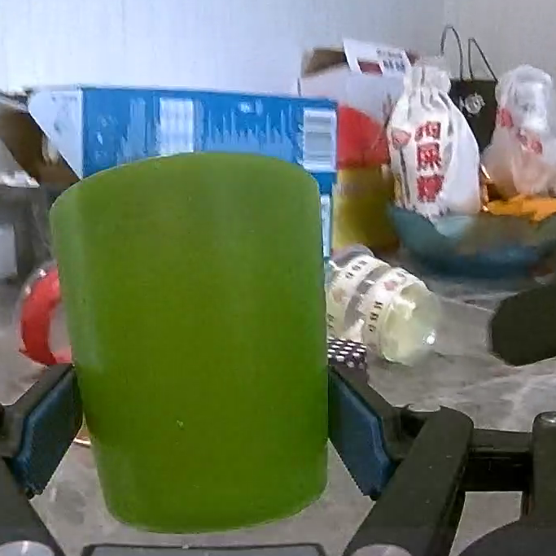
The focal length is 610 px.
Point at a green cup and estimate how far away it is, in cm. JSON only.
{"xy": [189, 262], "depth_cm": 12.0}
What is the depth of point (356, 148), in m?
0.757
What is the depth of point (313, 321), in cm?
13.1
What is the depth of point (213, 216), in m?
0.121
